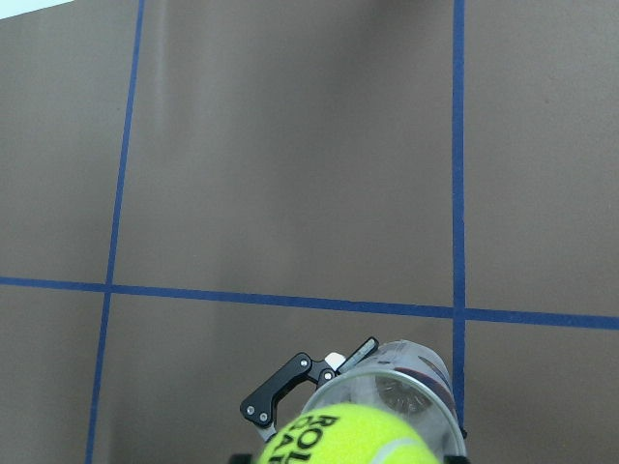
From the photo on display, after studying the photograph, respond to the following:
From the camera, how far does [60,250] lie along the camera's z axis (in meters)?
0.574

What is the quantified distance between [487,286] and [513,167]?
10.7 cm

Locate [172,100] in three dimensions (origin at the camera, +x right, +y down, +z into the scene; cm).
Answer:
(-16.7, -15.9, 54.2)

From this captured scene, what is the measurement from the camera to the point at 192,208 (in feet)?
1.671

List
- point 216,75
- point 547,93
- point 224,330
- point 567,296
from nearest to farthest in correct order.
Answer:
point 567,296, point 547,93, point 224,330, point 216,75

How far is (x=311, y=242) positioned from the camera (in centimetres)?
45.1

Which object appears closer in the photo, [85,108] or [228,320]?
[228,320]

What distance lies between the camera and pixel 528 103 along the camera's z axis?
0.395 meters

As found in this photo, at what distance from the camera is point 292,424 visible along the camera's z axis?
6.17 inches

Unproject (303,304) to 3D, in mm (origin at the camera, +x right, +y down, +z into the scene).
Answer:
(-6, 73, 445)

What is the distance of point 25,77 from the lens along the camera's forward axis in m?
0.647

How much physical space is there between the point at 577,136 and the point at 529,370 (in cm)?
20.0

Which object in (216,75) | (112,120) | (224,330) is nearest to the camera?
(224,330)

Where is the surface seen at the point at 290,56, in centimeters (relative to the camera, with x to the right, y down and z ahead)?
(-2.1, -19.1, 49.0)

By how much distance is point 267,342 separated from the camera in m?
0.453

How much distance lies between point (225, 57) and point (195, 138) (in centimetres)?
10.2

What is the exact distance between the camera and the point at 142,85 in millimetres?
563

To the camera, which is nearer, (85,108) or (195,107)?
(195,107)

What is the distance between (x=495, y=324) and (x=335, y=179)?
0.200 m

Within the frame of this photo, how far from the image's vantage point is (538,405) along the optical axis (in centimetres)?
35.9

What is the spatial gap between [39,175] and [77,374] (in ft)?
0.901

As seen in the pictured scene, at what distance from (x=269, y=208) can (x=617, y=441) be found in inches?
14.15

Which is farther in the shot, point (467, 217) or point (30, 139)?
point (30, 139)
